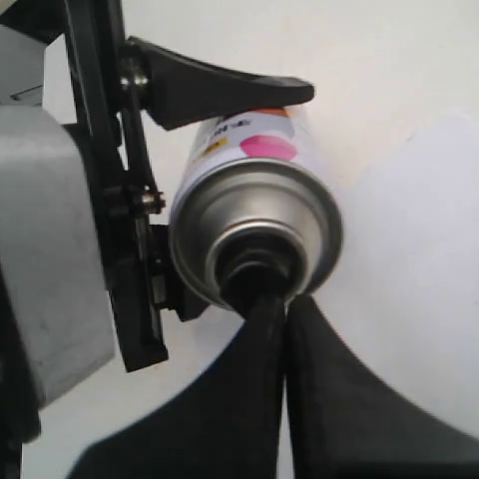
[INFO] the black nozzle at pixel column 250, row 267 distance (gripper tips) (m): 0.026
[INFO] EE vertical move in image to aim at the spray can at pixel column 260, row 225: up
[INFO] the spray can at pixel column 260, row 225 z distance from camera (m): 0.138
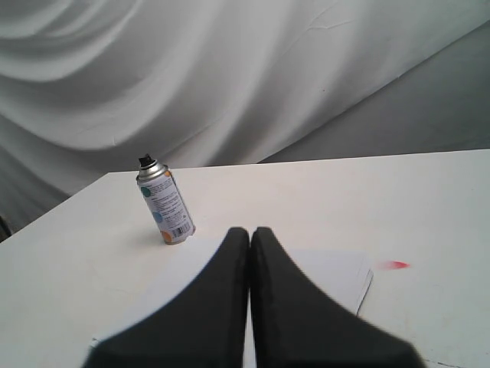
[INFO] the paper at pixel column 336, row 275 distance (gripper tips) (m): 0.368
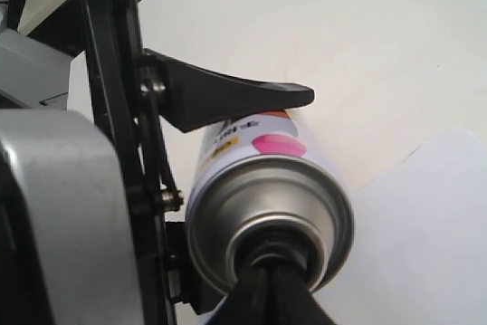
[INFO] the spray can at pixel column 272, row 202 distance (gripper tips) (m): 0.035
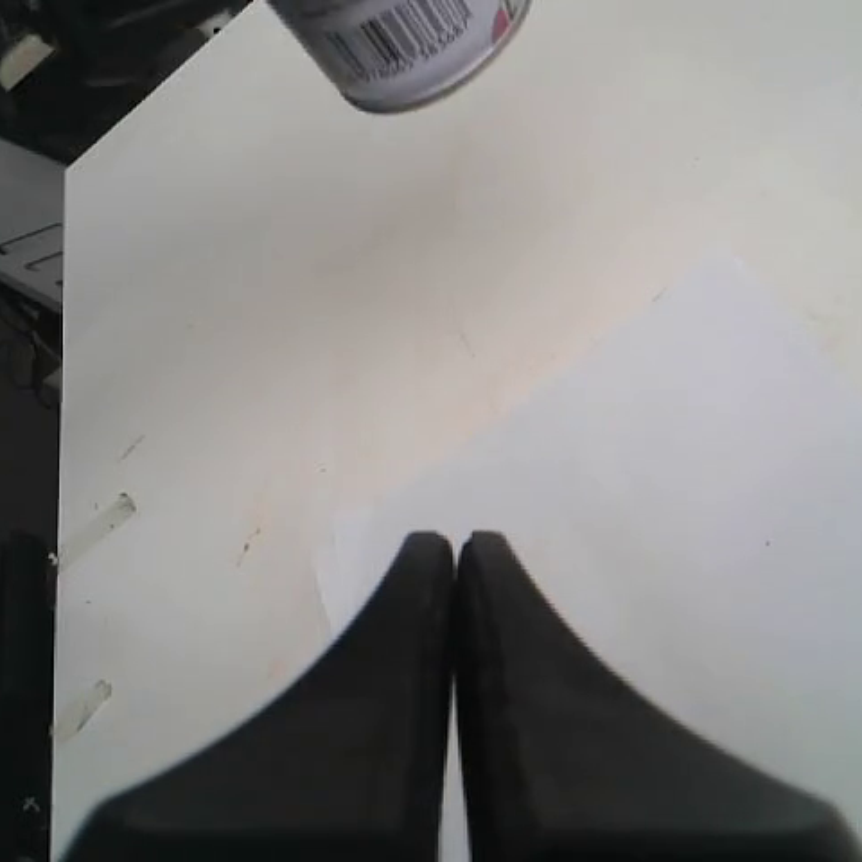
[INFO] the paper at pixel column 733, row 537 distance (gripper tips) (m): 0.205
